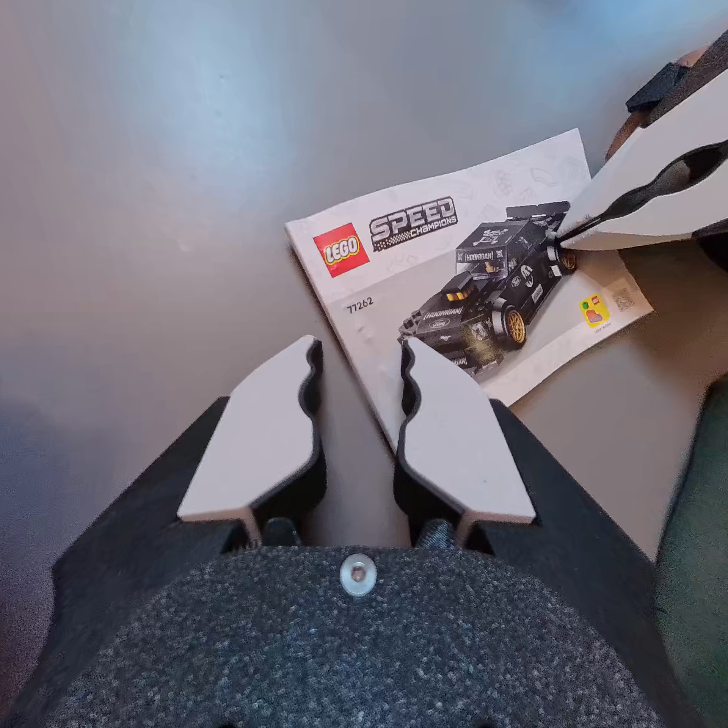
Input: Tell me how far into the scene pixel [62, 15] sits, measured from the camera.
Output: Maybe 12.6 cm.
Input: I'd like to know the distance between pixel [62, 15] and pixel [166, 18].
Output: Somewhere around 3.9 cm.
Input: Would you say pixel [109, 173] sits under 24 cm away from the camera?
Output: Yep.
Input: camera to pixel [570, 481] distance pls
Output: Roughly 6.9 cm from the viewpoint.
